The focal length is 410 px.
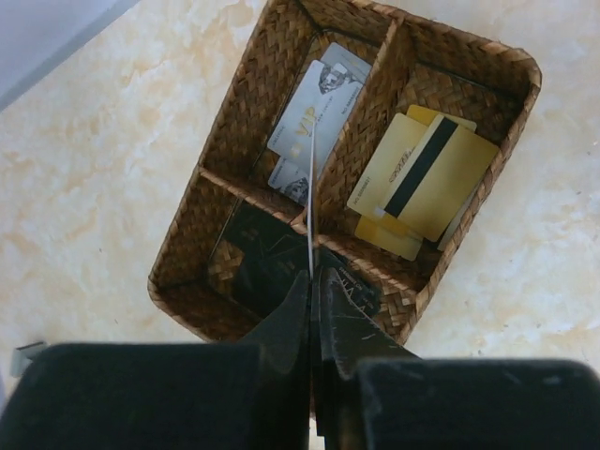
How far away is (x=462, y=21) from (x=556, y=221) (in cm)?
16.9

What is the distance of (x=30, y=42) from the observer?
455 millimetres

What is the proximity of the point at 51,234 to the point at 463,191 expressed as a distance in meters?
0.449

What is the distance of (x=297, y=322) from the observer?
0.096 meters

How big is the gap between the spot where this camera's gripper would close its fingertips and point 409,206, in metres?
0.187

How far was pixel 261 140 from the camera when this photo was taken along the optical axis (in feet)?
1.194

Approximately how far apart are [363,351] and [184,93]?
15.10 inches

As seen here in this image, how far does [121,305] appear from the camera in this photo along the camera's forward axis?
43.8 cm

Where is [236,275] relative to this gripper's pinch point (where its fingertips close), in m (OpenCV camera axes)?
(-0.065, 0.026, 0.225)

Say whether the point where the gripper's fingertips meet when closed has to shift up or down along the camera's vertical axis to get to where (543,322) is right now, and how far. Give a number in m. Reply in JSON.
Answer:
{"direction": "down", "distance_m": 0.052}

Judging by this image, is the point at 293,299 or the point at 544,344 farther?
the point at 544,344

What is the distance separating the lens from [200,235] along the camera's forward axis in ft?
1.159

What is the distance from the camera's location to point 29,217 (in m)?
0.492

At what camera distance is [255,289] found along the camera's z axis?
36.7cm

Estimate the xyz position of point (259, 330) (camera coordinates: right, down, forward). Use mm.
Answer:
(-9, 24, 93)

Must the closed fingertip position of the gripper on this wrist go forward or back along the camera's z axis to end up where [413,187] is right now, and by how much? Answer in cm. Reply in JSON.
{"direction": "forward", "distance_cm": 16.4}

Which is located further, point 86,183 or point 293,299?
point 86,183

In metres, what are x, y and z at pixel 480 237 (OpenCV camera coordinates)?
(0.138, 0.010, 0.302)

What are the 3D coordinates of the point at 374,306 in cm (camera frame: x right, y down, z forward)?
(6.1, 6.6, 32.9)

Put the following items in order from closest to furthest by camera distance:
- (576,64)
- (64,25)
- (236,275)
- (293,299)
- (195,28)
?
(293,299) < (576,64) < (236,275) < (195,28) < (64,25)

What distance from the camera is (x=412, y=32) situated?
27.0 cm

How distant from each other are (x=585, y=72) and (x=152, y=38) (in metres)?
0.392

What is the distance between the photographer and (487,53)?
9.21 inches

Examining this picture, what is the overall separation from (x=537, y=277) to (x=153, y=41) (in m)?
0.418

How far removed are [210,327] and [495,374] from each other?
0.992 feet

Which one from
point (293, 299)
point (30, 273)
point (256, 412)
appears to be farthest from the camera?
point (30, 273)

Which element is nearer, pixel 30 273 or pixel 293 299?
pixel 293 299
